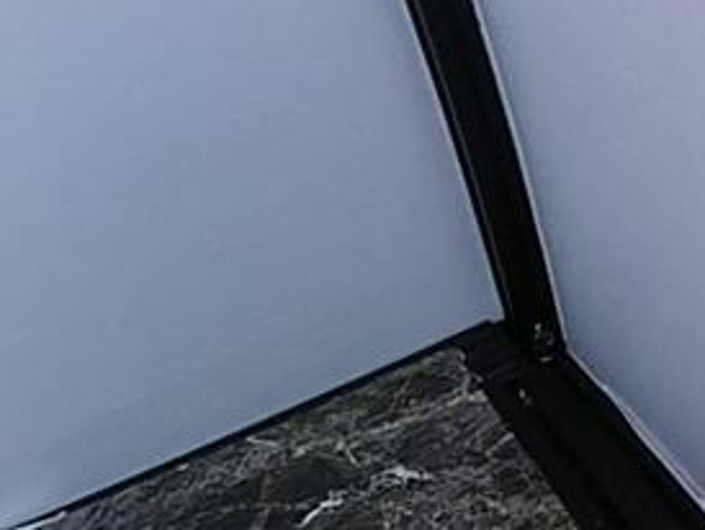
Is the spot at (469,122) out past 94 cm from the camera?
No
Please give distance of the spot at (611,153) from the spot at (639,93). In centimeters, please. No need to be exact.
6 cm
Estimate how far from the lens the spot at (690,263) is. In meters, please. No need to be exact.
0.36 m
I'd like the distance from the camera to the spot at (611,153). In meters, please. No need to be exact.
0.40 m
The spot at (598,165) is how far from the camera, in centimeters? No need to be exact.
42 cm
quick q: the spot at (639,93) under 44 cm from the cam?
Yes
